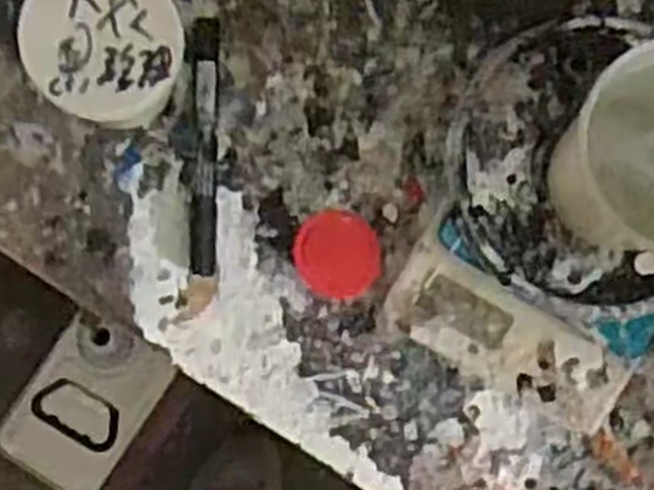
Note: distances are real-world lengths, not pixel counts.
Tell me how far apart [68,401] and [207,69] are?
0.523 meters

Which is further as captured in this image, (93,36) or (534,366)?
(534,366)

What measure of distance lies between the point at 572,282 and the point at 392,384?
11.0 centimetres

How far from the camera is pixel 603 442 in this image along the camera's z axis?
54.3 cm

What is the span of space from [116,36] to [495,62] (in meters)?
0.187

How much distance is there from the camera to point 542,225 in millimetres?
518

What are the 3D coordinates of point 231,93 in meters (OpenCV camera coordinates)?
(-0.051, -0.080, 0.553)

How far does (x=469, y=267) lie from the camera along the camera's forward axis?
533 mm

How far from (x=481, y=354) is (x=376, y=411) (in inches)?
2.52

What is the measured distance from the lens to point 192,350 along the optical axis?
21.13 inches

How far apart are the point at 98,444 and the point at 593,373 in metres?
0.573

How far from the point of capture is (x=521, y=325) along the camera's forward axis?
532mm

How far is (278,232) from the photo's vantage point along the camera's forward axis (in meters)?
0.550

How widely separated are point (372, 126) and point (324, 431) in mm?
167

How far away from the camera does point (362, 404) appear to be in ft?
1.772

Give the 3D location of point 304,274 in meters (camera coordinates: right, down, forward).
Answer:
(-0.012, 0.016, 0.536)

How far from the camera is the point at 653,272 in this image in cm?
52.0

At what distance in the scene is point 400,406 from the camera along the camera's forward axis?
542 millimetres

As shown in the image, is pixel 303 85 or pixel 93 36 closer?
pixel 93 36

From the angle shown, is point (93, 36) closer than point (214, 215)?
Yes

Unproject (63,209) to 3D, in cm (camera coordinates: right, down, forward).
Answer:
(-13.8, -1.8, 54.1)
